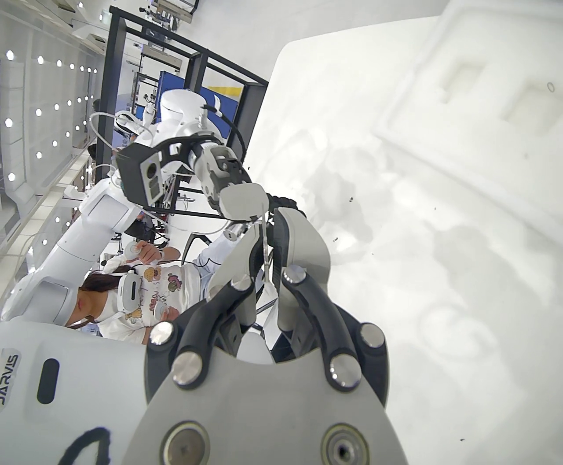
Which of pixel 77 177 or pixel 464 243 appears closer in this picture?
pixel 464 243

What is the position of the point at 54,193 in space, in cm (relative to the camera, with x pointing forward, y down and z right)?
(463.9, -72.3, -511.1)

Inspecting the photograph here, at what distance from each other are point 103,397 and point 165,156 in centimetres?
37.3

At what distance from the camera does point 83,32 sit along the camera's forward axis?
13.637 ft

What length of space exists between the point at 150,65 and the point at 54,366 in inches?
209.04

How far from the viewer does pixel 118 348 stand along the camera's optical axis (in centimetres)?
39.1

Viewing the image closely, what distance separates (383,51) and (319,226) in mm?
341

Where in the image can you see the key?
[266,250]

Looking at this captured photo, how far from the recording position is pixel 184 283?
37.82 inches

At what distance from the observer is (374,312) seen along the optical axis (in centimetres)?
33.8

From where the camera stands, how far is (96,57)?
4565 millimetres

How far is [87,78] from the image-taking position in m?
4.646

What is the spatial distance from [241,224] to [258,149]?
49.2 centimetres

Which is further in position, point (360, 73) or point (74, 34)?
point (74, 34)

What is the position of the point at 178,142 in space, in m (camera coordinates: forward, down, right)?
(0.279, -0.109, -0.127)

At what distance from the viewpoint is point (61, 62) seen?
4038 millimetres

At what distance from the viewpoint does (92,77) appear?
4.674 meters

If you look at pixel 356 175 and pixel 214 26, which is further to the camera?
pixel 214 26
